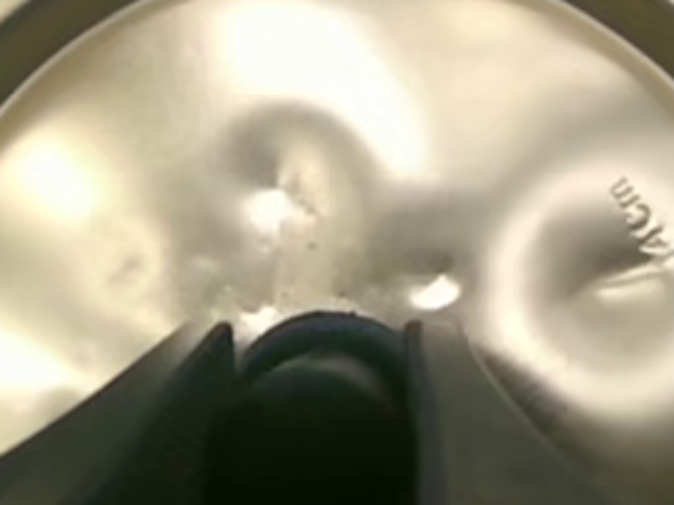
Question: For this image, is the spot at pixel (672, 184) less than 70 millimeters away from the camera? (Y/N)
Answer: N.

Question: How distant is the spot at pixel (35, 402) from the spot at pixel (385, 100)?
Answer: 71 millimeters.

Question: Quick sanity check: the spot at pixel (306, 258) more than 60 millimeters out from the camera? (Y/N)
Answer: Y.

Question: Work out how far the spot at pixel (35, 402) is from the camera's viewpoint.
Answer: 156 millimeters.

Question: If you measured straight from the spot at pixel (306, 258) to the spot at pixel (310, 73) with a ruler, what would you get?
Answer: 29 millimeters.

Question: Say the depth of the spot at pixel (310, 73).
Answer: 150 millimeters.

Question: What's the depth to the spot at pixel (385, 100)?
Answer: 148 millimeters.

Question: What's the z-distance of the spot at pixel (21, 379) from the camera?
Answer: 157 millimeters.

